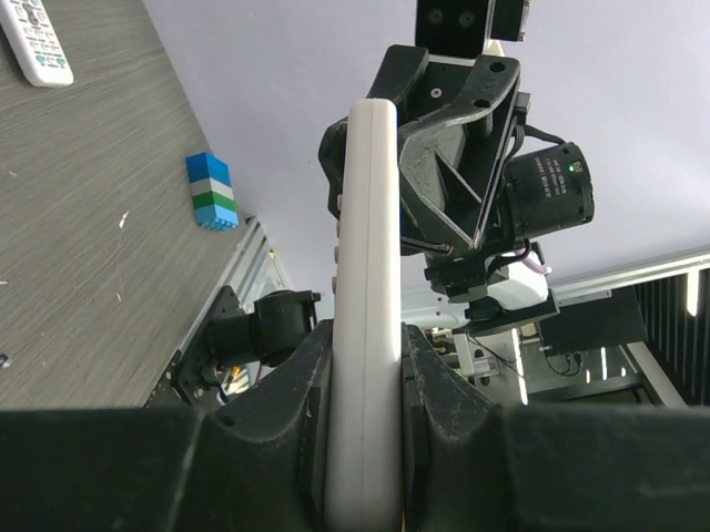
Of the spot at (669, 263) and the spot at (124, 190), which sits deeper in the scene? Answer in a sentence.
The spot at (669, 263) is the farther one.
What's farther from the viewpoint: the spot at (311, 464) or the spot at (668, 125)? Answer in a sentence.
That would be the spot at (668, 125).
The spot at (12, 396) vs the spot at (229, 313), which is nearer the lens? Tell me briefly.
the spot at (12, 396)
